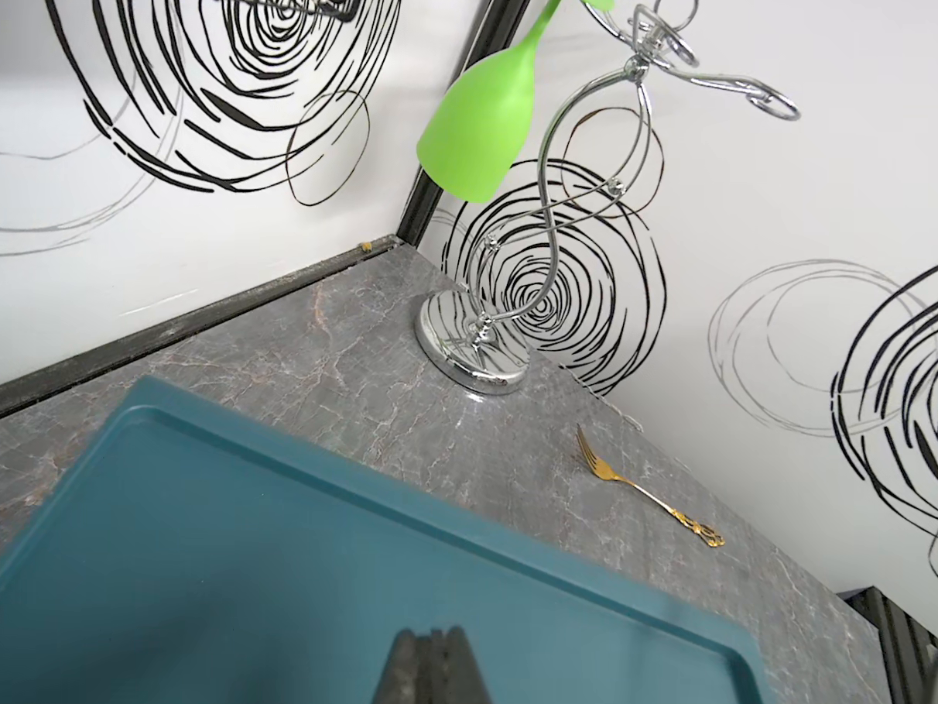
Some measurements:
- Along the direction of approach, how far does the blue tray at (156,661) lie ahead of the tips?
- 0.005 m.
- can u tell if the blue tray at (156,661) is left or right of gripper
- Left.
